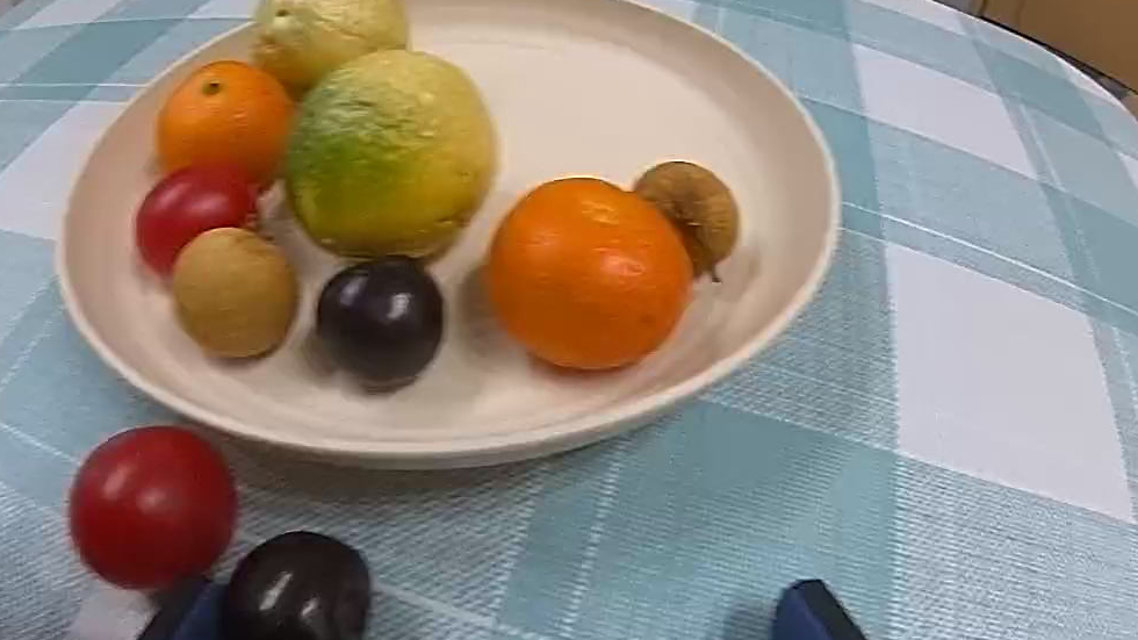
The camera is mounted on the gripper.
- Give the 3D distance separating the dark purple plum at column 381, row 323 and the pale yellow bumpy fruit at column 332, row 21.
A. 10.6cm B. 6.5cm
- A. 10.6cm
- Give the 3D distance separating the red round tomato at column 155, row 505 and the tan round fruit at column 236, row 294.
A. 5.2cm B. 9.8cm
- A. 5.2cm
- Give the 3D distance separating the dark glossy plum at column 300, row 608 and the small brown fruit at column 692, row 209.
A. 11.8cm B. 5.8cm
- A. 11.8cm
